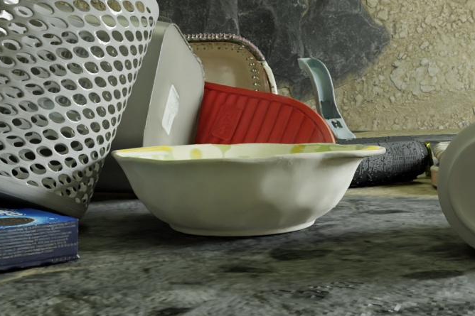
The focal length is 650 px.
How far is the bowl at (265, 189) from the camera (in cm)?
49.6
